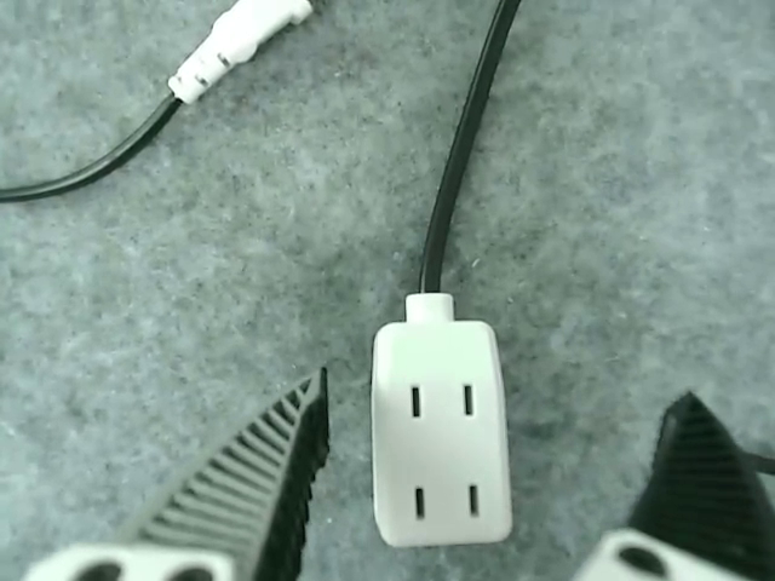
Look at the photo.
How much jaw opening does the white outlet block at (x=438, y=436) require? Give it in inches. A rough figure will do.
Something like 1 in.

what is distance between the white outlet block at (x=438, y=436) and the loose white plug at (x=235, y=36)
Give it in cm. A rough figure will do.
Roughly 9 cm in a straight line.

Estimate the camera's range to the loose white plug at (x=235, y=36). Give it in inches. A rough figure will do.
5 in.

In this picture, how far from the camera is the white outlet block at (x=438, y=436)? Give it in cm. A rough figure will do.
11 cm from the camera.

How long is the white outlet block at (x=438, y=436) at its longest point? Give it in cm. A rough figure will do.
Looks like 5 cm.

